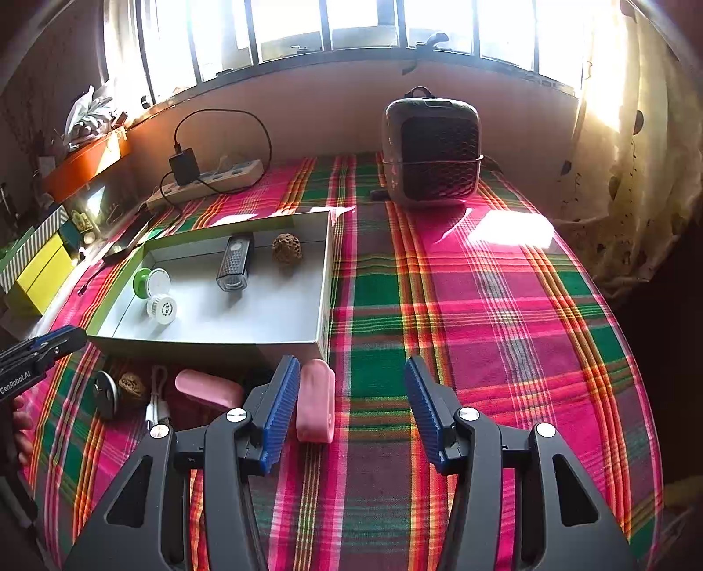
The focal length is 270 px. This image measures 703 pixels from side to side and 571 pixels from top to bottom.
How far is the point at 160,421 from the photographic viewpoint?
14.2 cm

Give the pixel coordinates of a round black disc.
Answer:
(106, 393)

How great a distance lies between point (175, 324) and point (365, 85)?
0.482m

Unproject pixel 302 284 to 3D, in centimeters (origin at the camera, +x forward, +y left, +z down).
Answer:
(23.2, 4.1, -0.8)

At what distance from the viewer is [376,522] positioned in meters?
0.106

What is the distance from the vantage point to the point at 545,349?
164mm

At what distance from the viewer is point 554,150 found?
1.339 ft

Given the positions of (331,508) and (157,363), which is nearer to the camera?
(331,508)

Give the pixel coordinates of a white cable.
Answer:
(158, 404)

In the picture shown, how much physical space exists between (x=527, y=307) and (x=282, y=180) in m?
0.398

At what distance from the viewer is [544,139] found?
15.60 inches

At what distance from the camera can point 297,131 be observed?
1.506ft

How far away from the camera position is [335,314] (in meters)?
0.208

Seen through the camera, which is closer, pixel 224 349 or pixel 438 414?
pixel 438 414

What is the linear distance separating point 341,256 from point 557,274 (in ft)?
0.740

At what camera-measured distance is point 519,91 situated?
337mm

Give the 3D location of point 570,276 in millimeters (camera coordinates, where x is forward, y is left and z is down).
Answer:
(213, -231, -19)

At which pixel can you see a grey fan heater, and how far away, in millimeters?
[433,149], 249 millimeters

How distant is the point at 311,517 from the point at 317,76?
588mm

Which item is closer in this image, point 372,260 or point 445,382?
point 445,382

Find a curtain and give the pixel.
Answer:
[628,176]
